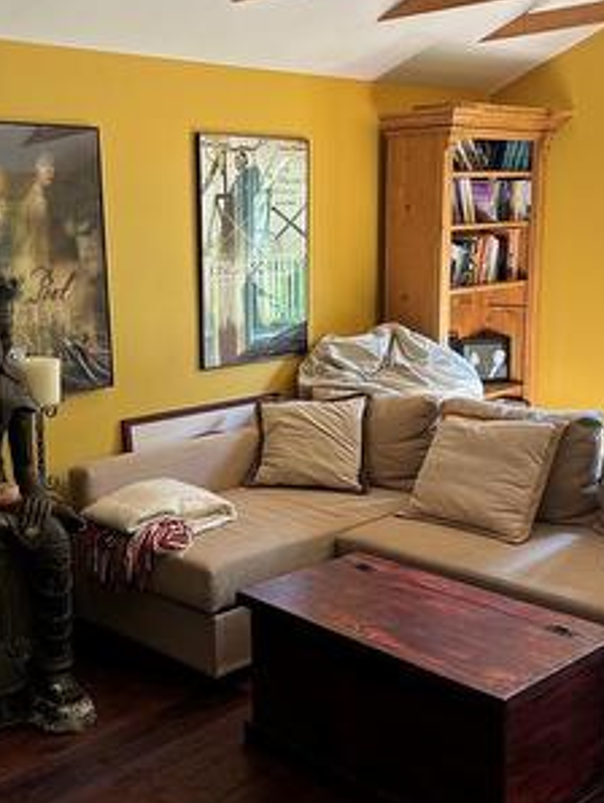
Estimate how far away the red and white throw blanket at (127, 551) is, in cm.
318.9
